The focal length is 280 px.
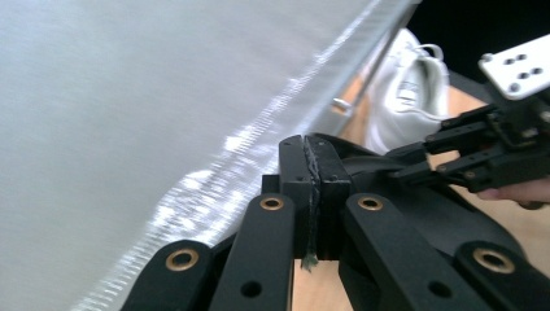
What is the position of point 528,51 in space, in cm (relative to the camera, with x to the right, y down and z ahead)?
(18.3, -7.5, 20.2)

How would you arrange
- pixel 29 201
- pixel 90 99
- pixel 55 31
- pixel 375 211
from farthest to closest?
pixel 55 31, pixel 90 99, pixel 29 201, pixel 375 211

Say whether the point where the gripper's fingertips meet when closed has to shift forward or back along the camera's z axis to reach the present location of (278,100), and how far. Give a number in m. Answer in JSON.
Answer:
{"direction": "forward", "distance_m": 0.055}

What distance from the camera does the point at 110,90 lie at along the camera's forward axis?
0.513 ft

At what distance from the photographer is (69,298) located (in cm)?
10.4

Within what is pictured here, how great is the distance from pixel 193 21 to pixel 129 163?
11.2 cm

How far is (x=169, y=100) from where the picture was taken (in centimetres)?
15.8

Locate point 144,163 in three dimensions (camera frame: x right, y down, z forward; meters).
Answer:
(-0.064, 0.004, 0.137)

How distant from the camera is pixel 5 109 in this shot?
142mm

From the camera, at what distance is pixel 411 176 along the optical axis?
25.6 cm

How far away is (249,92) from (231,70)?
0.068 feet

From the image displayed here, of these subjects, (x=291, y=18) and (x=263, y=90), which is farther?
(x=291, y=18)

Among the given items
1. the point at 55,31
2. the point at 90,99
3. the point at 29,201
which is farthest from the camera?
the point at 55,31

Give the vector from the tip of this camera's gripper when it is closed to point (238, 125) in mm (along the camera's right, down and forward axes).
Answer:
(-30, -19, 43)

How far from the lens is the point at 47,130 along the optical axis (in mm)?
139

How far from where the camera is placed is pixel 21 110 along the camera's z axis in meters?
0.143

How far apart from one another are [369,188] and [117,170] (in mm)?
214

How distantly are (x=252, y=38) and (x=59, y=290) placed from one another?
0.559 feet

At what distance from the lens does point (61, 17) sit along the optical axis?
0.179 metres

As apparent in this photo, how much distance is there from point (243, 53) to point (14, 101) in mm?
127

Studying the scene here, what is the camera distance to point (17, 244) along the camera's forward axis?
0.367 ft

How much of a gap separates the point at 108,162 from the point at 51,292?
57 mm

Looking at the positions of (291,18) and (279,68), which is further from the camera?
(291,18)

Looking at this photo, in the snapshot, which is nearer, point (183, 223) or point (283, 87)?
point (183, 223)

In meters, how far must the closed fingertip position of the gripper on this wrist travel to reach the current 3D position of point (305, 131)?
0.043

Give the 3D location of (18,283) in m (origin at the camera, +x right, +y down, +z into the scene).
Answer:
(-0.096, 0.048, 0.105)

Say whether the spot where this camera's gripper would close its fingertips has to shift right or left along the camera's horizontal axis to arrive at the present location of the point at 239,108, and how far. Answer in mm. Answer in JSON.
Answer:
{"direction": "left", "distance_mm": 30}
